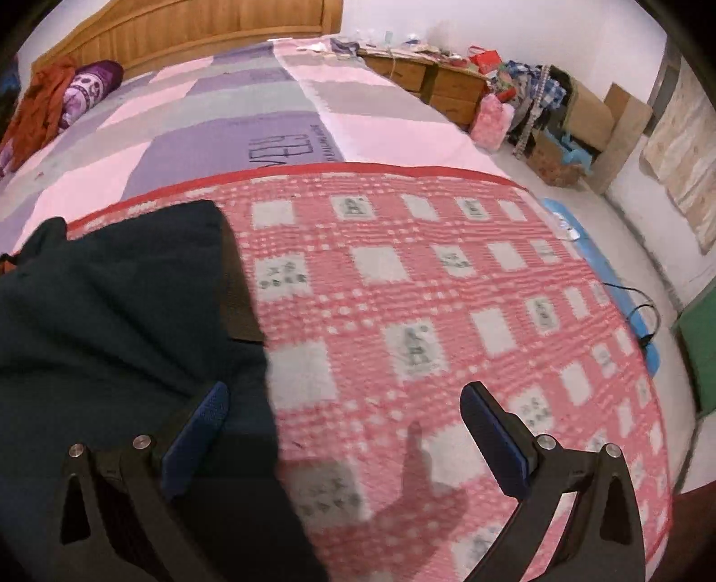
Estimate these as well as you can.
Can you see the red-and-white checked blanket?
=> Yes
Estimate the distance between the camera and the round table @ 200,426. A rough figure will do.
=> Not visible
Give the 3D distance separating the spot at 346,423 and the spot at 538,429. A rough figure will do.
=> 159 mm
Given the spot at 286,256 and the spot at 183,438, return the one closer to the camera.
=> The spot at 183,438
